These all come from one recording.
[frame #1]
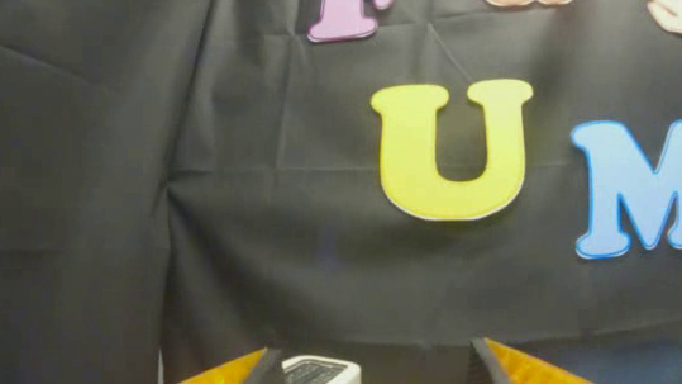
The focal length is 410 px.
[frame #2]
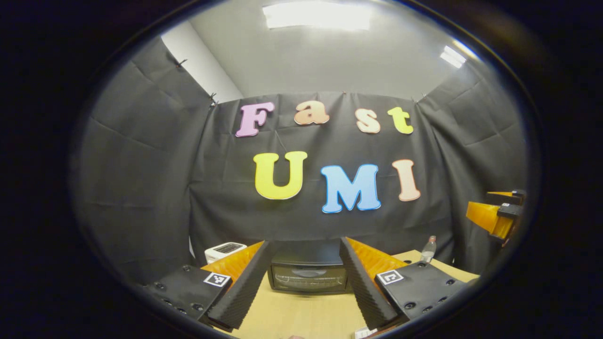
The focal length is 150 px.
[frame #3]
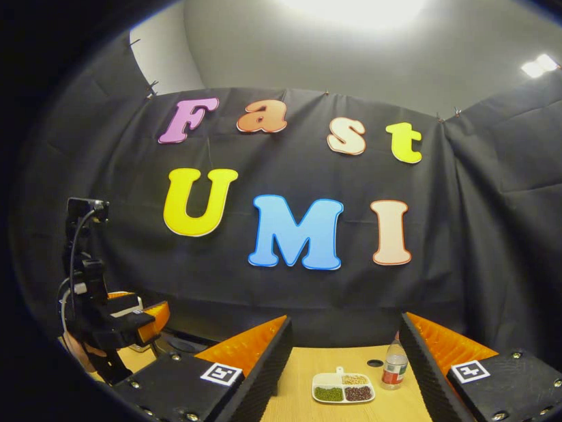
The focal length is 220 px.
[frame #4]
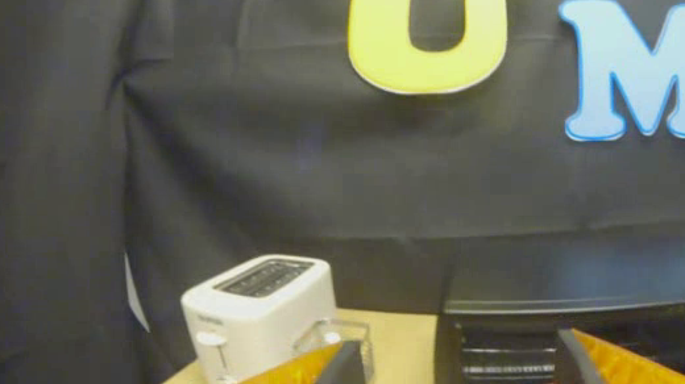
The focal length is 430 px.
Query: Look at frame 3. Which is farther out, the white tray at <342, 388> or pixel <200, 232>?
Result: Pixel <200, 232>
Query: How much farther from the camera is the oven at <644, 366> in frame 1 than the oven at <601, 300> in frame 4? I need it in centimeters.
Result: 25.0 cm
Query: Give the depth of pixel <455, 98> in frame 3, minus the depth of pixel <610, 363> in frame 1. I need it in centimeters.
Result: 34.2 cm
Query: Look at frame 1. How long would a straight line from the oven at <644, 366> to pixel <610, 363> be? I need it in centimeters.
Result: 8.8 cm
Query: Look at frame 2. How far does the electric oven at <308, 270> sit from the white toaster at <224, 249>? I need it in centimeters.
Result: 45.2 cm
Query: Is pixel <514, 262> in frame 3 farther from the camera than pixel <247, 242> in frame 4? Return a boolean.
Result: False
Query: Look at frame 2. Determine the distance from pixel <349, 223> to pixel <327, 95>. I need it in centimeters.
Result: 123.5 cm
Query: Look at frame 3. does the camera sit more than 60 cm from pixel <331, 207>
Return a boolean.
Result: True
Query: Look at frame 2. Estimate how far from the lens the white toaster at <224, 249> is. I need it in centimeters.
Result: 59.3 cm
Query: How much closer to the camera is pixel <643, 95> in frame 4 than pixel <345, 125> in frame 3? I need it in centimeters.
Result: 24.5 cm
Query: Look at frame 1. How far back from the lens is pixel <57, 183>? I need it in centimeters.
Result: 73.3 cm
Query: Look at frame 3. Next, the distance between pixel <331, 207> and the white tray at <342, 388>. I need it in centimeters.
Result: 65.7 cm
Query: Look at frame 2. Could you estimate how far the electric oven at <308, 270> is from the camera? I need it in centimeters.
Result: 42.6 cm
